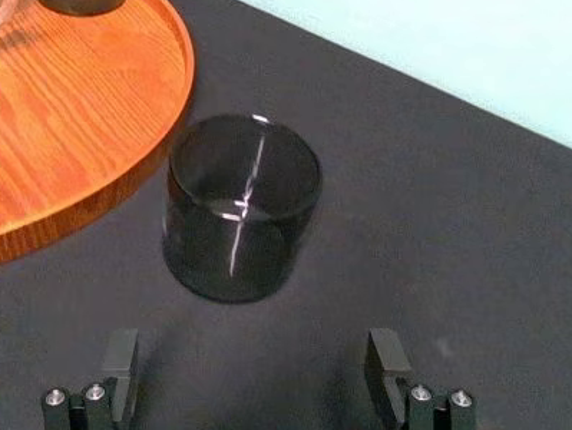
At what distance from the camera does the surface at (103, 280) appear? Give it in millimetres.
251 mm

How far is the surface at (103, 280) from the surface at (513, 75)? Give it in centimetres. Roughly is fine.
30 cm

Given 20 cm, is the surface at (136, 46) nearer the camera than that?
no

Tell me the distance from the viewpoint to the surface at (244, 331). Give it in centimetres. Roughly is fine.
25 cm

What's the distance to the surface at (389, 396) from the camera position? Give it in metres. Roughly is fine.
0.16 m

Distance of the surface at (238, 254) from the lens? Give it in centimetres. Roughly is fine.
23 cm

